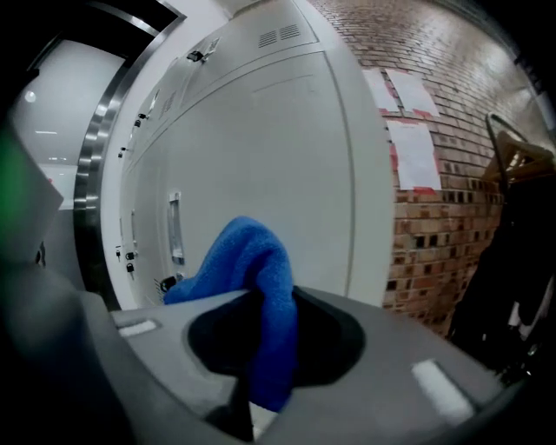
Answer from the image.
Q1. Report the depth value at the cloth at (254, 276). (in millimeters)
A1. ~100 millimeters

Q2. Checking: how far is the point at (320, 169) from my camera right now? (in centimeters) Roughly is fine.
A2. ~10 centimeters

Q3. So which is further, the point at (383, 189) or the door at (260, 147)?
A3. the door at (260, 147)

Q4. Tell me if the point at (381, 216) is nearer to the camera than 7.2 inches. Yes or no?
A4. yes

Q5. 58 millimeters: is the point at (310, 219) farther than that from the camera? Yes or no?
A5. yes

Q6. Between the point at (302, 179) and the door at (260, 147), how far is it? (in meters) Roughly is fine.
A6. ~0.05 meters

